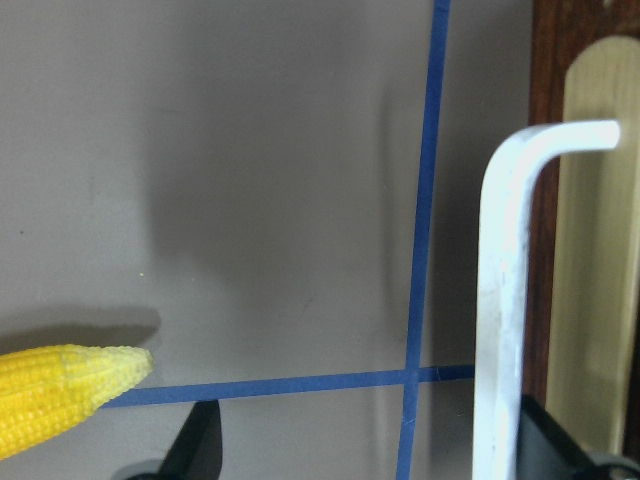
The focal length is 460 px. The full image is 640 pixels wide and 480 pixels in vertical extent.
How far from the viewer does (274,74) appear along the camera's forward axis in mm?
245

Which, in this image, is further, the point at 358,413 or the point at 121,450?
the point at 358,413

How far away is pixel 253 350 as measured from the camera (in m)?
0.27

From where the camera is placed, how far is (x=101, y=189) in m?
0.23

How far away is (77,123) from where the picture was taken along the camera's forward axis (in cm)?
22.6

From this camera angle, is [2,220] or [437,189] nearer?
[2,220]

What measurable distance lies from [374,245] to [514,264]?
5.43 inches

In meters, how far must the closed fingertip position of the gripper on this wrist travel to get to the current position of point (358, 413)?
0.14

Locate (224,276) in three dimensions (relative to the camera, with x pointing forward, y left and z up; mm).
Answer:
(258, 55, -19)

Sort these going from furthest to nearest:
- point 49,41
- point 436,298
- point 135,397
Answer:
point 436,298, point 135,397, point 49,41

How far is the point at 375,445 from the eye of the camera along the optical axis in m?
0.30

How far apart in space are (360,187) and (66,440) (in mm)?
215

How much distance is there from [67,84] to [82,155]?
34 millimetres

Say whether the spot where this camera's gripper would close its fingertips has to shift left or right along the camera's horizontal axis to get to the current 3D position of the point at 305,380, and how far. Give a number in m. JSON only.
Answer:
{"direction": "left", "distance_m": 0.023}

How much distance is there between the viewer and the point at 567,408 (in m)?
0.17

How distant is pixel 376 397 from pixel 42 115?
24.4 centimetres

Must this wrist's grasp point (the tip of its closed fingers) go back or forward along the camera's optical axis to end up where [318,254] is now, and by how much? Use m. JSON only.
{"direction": "forward", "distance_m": 0.109}

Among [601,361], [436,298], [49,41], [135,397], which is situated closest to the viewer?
[601,361]

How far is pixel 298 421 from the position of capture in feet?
0.94

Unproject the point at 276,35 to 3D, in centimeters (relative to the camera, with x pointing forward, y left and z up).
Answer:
(24.2, 2.4, 10.8)

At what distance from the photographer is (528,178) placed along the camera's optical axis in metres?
0.14

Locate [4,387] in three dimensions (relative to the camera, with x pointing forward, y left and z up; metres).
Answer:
(0.205, 0.141, -0.065)

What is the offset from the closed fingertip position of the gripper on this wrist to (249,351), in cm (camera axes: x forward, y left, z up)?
(10.9, 5.5, -0.6)

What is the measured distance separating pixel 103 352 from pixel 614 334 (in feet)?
0.71

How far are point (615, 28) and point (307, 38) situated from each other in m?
0.14

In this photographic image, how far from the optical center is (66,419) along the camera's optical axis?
0.21 meters

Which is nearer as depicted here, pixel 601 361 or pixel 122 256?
pixel 601 361
